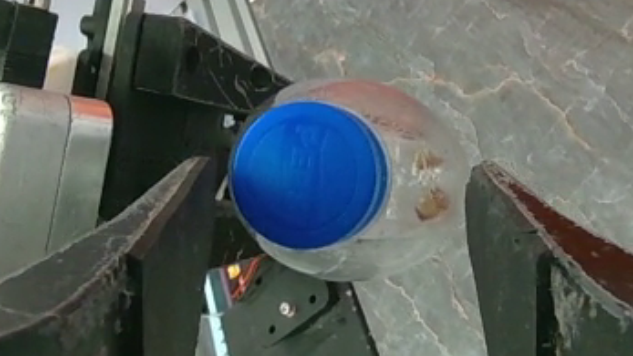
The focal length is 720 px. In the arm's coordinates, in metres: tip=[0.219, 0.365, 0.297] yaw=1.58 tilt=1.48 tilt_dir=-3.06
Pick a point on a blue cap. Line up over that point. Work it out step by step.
Blue cap: at (309, 163)
Where the gripper would land: (338, 176)
Gap right in the picture ≈ 0.001 m
Gap up in the picture ≈ -0.001 m
Picture right, in the arm's axes = (cos(yaw), sin(yaw)) = (cos(1.58), sin(1.58)) = (-0.009, 1.000)
Picture up, in the arm's axes = (-sin(yaw), cos(yaw)) = (-1.000, -0.009)
Move = gap right · picture right + gap up · picture up = 0.001 · (-0.009, 1.000) + (-0.001) · (-1.000, -0.009) = (0.001, 0.001) m
Target = tip + move = (0.219, 0.365) + (0.001, 0.001) = (0.220, 0.366) m
Length of the move = √(0.001² + 0.001²) = 0.001 m
Lined up before moving (within 0.02 m)? 0.001 < 0.02, so yes
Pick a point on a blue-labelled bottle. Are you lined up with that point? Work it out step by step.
Blue-labelled bottle: at (349, 176)
Where the gripper would land: (338, 176)
Gap right in the picture ≈ 0.007 m
Gap up in the picture ≈ -0.004 m
Picture right, in the arm's axes = (cos(yaw), sin(yaw)) = (cos(1.58), sin(1.58)) = (-0.009, 1.000)
Picture up, in the arm's axes = (-sin(yaw), cos(yaw)) = (-1.000, -0.009)
Move = gap right · picture right + gap up · picture up = 0.007 · (-0.009, 1.000) + (-0.004) · (-1.000, -0.009) = (0.004, 0.007) m
Target = tip + move = (0.219, 0.365) + (0.004, 0.007) = (0.223, 0.372) m
Length of the move = √(0.004² + 0.007²) = 0.008 m
Lined up (within 0.02 m)? 0.008 < 0.02, so yes
